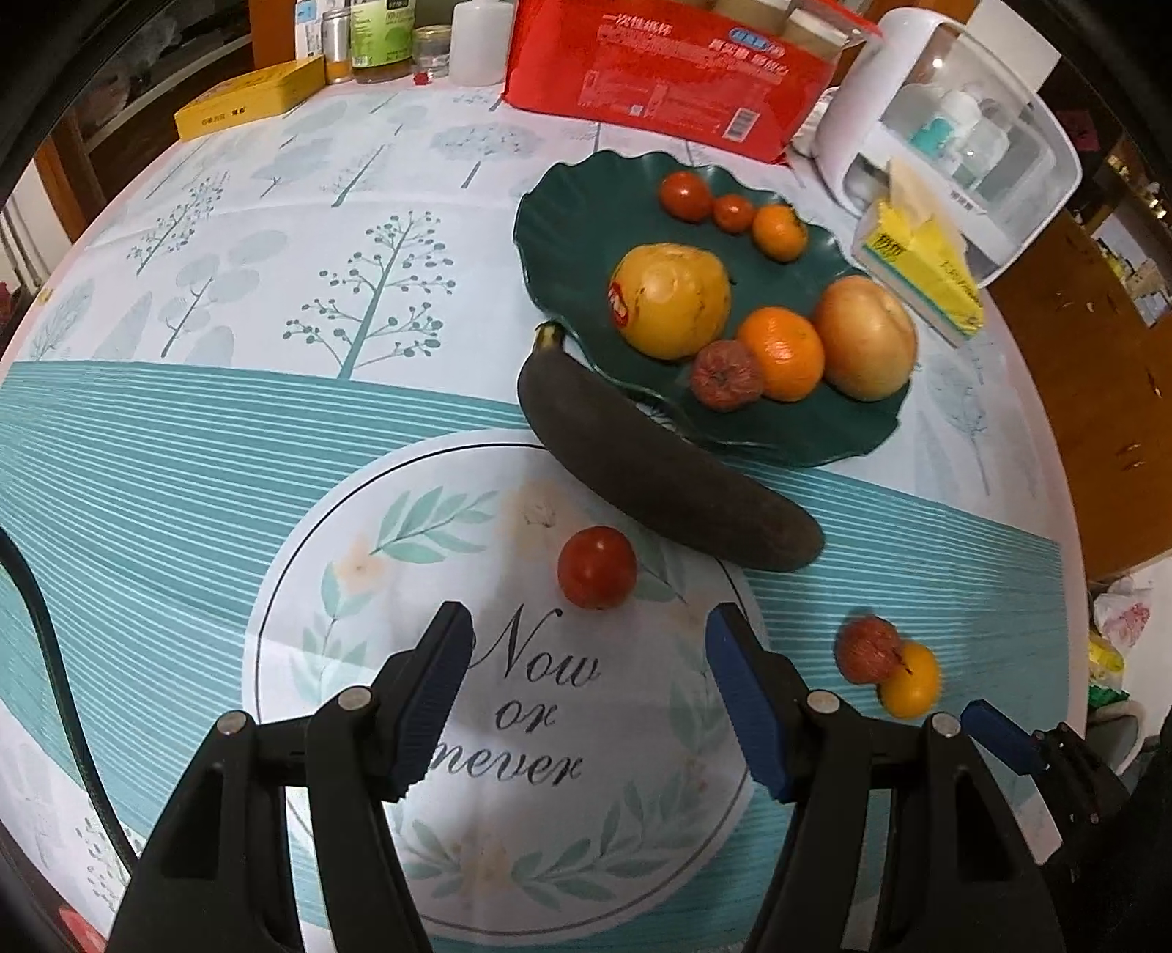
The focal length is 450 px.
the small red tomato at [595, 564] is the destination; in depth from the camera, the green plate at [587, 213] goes closer
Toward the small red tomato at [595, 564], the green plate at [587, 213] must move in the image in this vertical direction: down.
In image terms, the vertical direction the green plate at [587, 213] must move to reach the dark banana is down.
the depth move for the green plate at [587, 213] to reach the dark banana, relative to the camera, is closer
